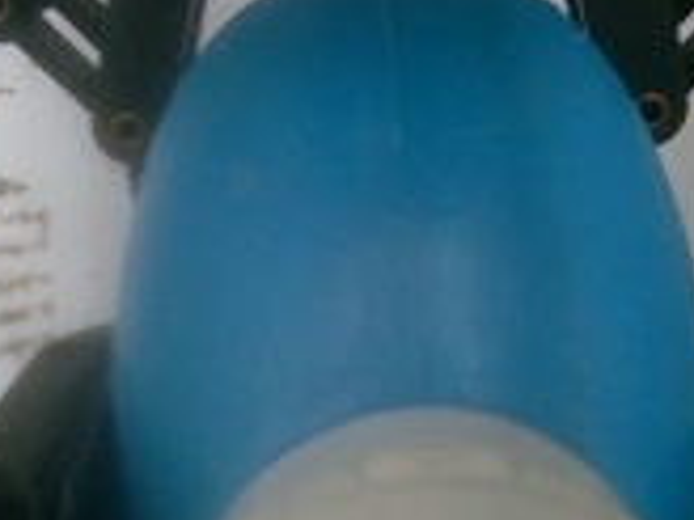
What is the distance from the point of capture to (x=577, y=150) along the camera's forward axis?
8.1 centimetres

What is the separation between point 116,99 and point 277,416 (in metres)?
0.07

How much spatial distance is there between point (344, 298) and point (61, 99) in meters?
0.28

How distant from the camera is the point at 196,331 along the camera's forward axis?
0.251ft

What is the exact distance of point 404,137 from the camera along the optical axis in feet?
0.26

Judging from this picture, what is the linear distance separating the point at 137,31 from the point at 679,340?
0.259 feet

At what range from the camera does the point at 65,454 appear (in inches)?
2.97

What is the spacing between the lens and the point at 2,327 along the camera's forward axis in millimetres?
321

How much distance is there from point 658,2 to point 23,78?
0.841ft

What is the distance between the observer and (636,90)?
0.12 m

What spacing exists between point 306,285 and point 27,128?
0.905ft

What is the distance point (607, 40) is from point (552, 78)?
1.59 inches

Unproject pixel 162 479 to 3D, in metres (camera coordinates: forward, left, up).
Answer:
(0.076, 0.016, -0.019)

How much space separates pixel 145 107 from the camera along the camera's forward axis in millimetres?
127

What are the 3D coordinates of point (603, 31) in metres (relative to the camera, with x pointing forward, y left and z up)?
(0.119, -0.032, 0.028)

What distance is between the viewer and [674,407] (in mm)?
78

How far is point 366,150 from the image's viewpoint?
0.08 m

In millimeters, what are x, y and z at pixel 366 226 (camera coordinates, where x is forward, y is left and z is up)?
(75, -1, 3)
